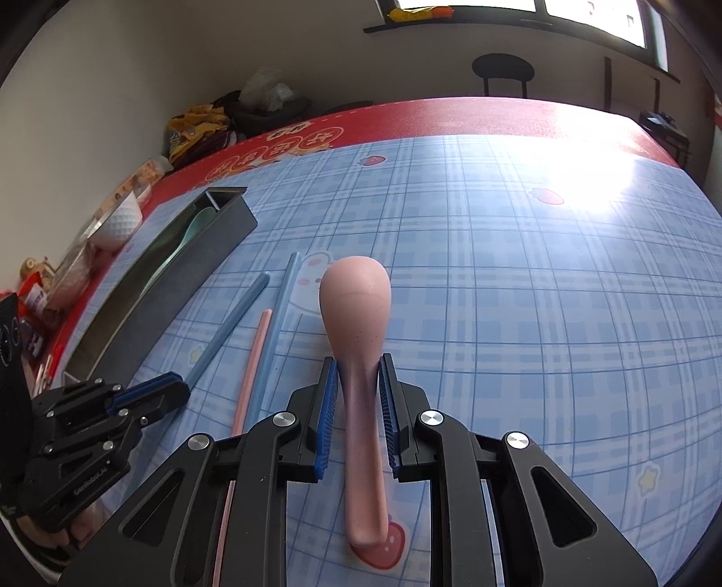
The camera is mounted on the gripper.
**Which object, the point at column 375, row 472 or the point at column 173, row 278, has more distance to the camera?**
point at column 173, row 278

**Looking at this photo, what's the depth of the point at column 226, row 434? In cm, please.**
13.4

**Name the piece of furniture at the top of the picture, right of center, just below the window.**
A dark chair

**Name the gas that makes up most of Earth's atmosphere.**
Nitrogen

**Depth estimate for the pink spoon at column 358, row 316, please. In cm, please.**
12.3

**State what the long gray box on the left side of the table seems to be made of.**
Metal

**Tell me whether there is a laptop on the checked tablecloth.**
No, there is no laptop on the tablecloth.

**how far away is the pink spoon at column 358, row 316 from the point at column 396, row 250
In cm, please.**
7.6

